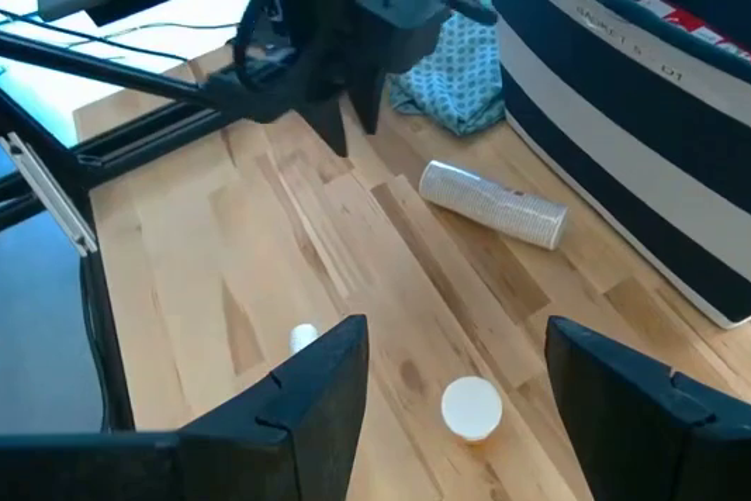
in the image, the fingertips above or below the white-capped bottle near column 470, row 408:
above
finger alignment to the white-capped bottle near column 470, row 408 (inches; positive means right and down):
[1.0, 6.8]
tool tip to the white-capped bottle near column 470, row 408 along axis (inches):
7.3
